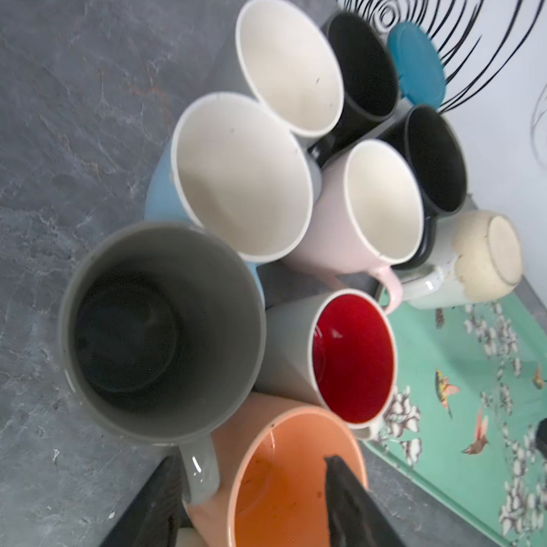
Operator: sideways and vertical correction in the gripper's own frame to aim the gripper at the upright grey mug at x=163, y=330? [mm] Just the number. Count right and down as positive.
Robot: (-59, 39)
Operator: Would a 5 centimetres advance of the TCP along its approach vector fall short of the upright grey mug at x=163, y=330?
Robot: Yes
